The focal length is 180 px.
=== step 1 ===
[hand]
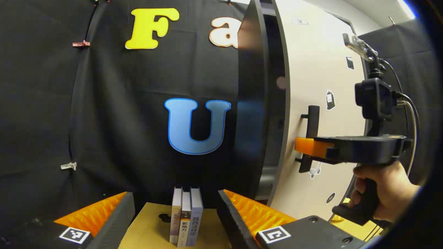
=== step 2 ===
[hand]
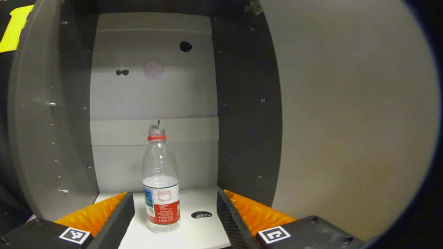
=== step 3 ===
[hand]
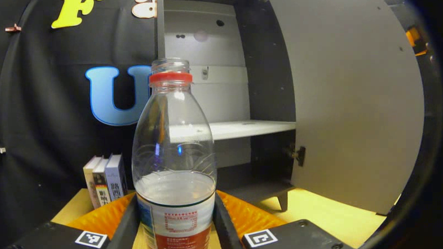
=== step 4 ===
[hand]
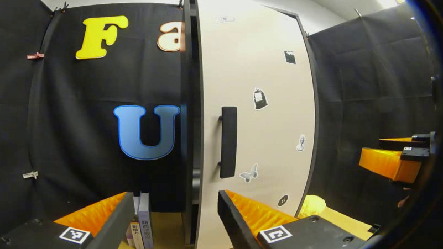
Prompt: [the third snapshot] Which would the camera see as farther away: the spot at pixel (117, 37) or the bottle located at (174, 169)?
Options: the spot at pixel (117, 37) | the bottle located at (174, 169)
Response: the spot at pixel (117, 37)

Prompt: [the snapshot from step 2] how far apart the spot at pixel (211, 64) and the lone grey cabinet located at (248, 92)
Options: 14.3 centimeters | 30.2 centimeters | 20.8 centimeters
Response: 20.8 centimeters

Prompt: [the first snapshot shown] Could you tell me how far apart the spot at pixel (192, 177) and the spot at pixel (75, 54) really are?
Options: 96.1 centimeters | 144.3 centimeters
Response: 96.1 centimeters

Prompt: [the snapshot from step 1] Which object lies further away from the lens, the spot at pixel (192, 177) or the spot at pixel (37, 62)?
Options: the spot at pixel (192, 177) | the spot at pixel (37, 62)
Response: the spot at pixel (192, 177)

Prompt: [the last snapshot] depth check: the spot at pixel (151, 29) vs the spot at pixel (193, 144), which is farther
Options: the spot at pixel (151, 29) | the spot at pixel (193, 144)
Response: the spot at pixel (151, 29)

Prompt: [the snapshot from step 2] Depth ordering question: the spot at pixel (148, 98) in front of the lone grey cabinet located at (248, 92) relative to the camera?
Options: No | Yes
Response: No

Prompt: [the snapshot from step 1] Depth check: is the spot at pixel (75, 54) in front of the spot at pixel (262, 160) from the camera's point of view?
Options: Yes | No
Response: No

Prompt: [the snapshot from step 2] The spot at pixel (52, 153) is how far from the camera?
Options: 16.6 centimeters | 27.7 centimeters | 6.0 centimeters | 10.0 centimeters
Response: 16.6 centimeters

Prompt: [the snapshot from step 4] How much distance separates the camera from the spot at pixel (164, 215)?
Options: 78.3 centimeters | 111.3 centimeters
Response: 78.3 centimeters

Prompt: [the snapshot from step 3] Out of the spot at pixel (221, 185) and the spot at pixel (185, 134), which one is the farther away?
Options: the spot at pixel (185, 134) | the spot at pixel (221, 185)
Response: the spot at pixel (221, 185)

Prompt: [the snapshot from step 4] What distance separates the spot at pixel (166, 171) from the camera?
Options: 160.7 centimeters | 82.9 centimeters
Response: 82.9 centimeters

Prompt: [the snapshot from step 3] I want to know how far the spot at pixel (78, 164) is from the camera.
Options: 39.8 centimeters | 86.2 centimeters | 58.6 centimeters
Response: 58.6 centimeters

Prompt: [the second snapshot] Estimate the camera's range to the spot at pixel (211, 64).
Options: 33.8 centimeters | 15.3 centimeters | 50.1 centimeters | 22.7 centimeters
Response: 50.1 centimeters

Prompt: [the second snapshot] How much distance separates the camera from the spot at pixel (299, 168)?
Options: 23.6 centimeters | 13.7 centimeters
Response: 23.6 centimeters

